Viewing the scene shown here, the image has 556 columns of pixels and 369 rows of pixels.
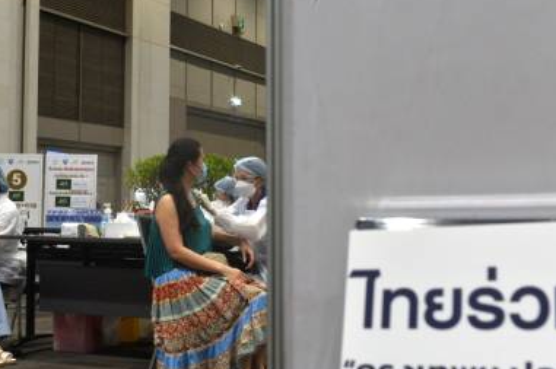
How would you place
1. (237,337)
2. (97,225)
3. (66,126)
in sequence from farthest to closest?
(66,126) → (97,225) → (237,337)

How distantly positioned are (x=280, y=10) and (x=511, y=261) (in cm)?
63

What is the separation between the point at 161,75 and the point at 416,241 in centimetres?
1474

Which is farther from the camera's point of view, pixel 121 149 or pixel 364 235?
pixel 121 149

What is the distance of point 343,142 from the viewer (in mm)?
1583

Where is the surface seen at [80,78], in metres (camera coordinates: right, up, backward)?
(-3.21, 1.74, -14.11)

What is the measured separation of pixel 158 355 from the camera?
447 cm

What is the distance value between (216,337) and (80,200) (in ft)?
15.1

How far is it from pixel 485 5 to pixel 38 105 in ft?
41.0

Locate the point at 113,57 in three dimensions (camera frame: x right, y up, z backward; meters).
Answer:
(-2.83, 2.18, -14.86)

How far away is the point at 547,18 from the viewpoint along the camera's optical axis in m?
1.45

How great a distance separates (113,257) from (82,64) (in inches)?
370

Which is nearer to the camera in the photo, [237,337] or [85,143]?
[237,337]

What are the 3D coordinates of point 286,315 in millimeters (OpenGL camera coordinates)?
(16, -242, -1616)

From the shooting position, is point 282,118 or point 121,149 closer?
point 282,118

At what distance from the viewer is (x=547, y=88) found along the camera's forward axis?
145cm

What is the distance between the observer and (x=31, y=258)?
5.62m

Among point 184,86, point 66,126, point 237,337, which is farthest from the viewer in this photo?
point 184,86

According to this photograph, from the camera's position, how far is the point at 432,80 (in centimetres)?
153

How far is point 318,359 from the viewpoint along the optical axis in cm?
158

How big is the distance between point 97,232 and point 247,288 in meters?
2.00

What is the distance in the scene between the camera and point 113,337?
585cm

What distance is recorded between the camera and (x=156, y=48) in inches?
620
